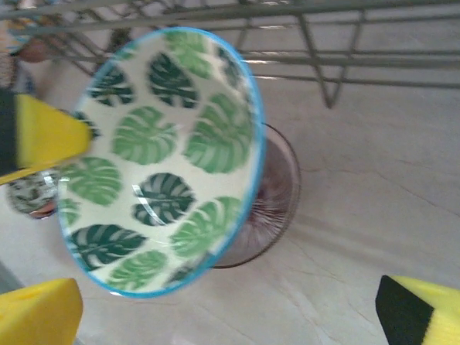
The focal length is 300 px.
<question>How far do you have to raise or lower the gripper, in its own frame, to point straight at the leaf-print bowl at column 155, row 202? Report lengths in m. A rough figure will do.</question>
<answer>Move 0.02 m down.</answer>
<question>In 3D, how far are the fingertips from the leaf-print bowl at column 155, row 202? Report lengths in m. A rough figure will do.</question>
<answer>roughly 0.10 m</answer>
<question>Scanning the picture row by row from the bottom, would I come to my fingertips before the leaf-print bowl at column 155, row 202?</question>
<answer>Yes.</answer>
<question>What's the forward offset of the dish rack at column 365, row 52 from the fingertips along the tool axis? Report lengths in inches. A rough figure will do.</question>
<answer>I'd say 9 in.</answer>
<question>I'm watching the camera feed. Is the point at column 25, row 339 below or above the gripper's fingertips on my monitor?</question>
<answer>In the shot, the point at column 25, row 339 is below the gripper's fingertips.</answer>
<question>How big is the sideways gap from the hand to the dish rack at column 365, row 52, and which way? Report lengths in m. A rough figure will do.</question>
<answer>Close to 0.12 m to the right.</answer>
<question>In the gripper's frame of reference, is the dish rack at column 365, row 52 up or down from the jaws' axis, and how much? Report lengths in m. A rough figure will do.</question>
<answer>It's 0.05 m up in the gripper's frame.</answer>
